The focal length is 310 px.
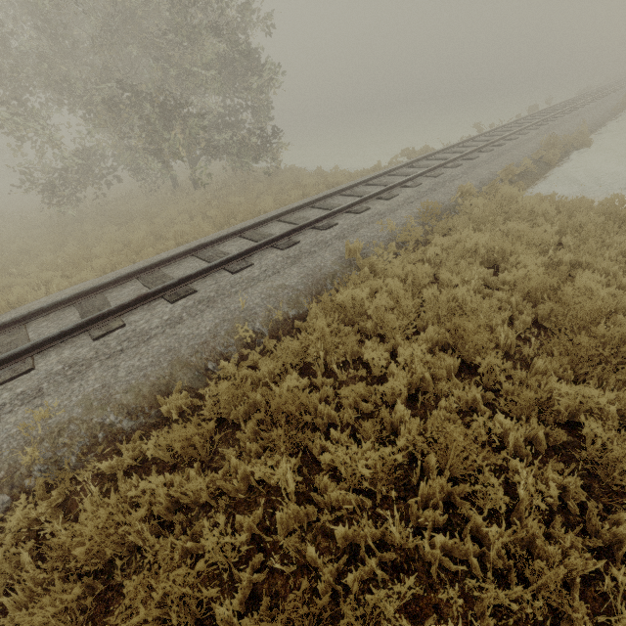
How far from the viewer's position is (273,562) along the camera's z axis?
2904 mm

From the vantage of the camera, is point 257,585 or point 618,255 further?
point 618,255

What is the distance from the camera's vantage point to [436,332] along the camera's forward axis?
5.00m

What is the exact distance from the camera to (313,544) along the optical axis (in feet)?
9.65

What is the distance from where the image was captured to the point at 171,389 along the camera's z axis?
15.2ft

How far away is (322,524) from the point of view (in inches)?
123

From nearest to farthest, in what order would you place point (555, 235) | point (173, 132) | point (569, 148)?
point (555, 235) < point (173, 132) < point (569, 148)

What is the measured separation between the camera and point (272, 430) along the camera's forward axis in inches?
150

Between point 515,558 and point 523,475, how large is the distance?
67cm

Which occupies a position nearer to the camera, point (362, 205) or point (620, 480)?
point (620, 480)

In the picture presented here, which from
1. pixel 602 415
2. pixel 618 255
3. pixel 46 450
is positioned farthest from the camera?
pixel 618 255

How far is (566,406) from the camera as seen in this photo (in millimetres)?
3535

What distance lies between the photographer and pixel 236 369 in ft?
15.4

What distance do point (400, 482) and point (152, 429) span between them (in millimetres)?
3295

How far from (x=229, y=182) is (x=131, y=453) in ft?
54.8

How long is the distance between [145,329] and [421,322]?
4750mm

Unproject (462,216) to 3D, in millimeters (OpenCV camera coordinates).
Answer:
(4092, -2643, 8586)

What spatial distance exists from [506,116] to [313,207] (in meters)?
34.9

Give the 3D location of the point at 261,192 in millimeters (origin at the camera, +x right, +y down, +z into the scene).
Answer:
(-2526, -5943, 15398)

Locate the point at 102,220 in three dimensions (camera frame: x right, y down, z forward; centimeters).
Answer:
(-1031, -452, 1530)

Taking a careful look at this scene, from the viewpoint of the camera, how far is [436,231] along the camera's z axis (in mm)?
8102

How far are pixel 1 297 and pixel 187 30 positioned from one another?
10.2 m

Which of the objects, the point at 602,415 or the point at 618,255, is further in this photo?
the point at 618,255
